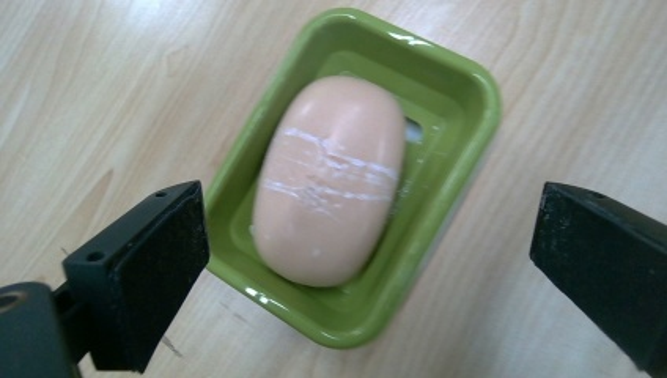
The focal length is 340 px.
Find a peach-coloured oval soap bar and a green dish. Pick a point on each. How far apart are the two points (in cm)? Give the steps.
Peach-coloured oval soap bar: at (334, 155), depth ≈ 13.9 cm
Green dish: at (348, 43), depth ≈ 16.3 cm
Gap across the image ≈ 5.6 cm
Depth gap = 16.3 - 13.9 = 2.4 cm
Total distance = √(gap across the image² + depth gap²) = √(5.6² + 2.4²) = 6.1 cm
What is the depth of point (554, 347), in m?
0.153
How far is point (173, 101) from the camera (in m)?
0.196
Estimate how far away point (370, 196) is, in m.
0.139
